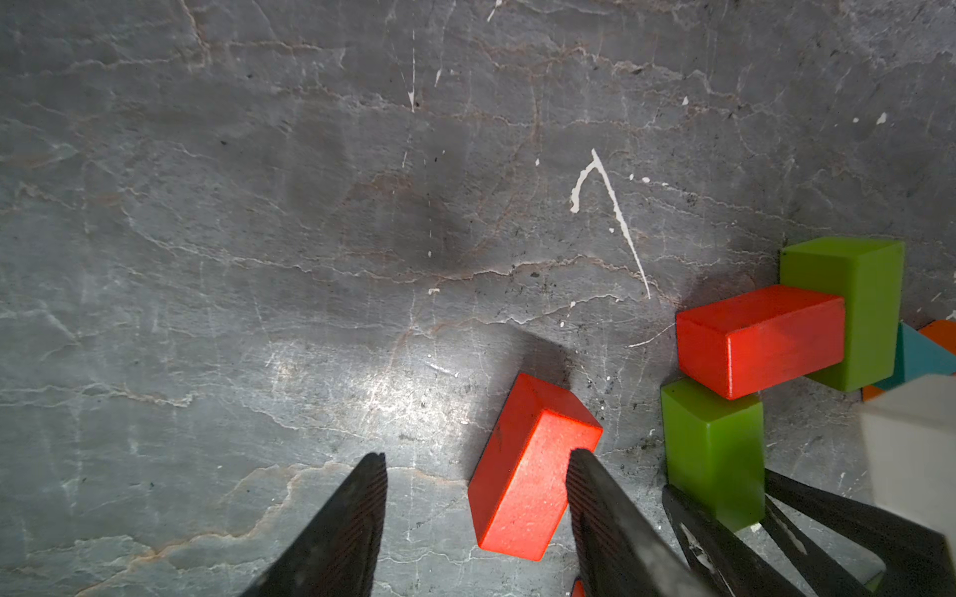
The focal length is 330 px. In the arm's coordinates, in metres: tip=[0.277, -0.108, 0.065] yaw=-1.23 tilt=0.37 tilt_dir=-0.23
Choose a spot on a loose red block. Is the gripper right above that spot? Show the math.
Loose red block: pixel (528, 465)
Spot straight below the gripper: (451, 389)
Gap right in the picture: about 0.025 m
Gap up in the picture: about -0.019 m
Picture right, in the arm's axes = (cos(yaw), sin(yaw)) = (cos(-1.23), sin(-1.23)) = (0.334, -0.942)
Picture up, in the arm's axes = (-sin(yaw), cos(yaw)) = (0.942, 0.334)
Move = gap right * picture right + gap up * picture up = 0.025 * (0.334, -0.942) + (-0.019) * (0.942, 0.334) = (-0.010, -0.030) m
Target = tip + move = (0.277, -0.108) + (-0.010, -0.030) = (0.267, -0.138) m
Length of the move = sqrt((-0.010)^2 + (-0.030)^2) = 0.032 m
Lined up (within 0.02 m)? 0.032 >= 0.02, so no
